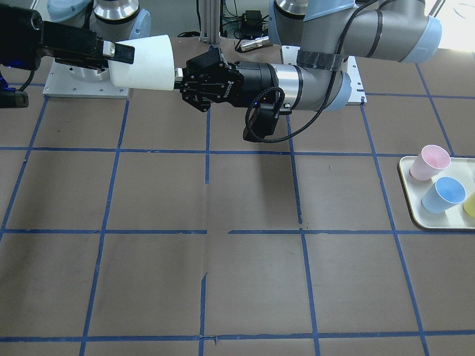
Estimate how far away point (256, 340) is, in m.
0.74
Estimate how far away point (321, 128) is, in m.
1.03
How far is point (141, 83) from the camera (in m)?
0.48
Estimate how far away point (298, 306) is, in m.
0.77
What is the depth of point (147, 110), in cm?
103.4
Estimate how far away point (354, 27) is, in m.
0.55
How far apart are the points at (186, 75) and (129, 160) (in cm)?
48.1
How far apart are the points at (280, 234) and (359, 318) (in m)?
0.26
